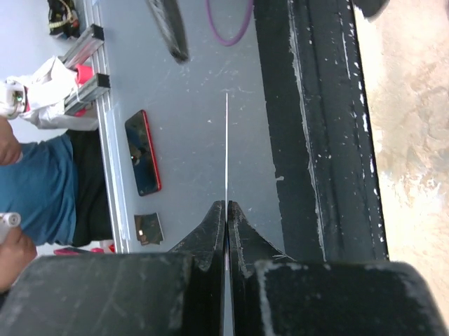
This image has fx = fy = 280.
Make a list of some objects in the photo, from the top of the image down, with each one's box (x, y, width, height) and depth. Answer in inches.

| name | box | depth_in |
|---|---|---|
| purple cable loop | [206, 0, 47, 46] | 13.8 |
| white plastic bag | [10, 57, 88, 74] | 28.4 |
| red smartphone | [125, 110, 36, 86] | 20.8 |

